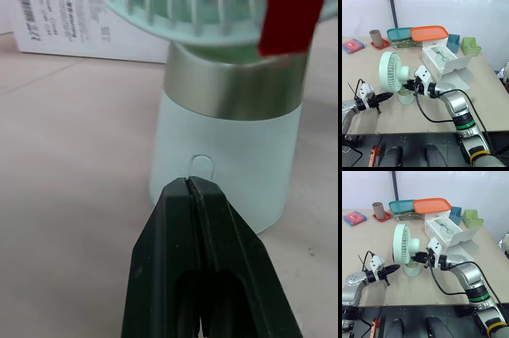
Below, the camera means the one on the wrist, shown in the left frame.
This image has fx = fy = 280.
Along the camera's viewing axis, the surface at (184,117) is 11.4 cm out.
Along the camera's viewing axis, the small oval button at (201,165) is 11.6 cm out.
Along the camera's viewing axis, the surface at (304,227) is 13.8 cm out.
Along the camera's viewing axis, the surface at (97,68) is 30.6 cm out.
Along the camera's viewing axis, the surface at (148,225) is 7.2 cm out.
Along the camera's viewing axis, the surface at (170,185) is 9.4 cm out.
